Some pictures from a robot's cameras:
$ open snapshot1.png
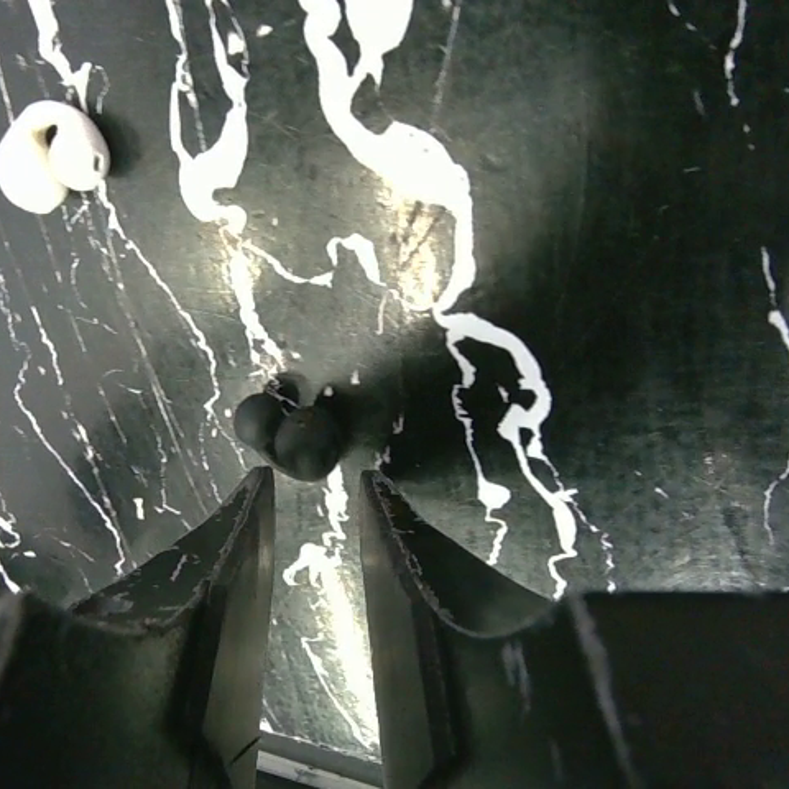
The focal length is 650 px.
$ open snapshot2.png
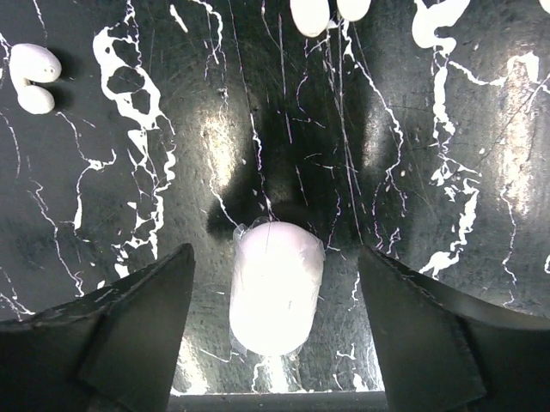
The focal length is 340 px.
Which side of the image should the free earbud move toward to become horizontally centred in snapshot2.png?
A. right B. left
A.

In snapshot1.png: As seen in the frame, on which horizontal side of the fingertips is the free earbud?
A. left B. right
A.

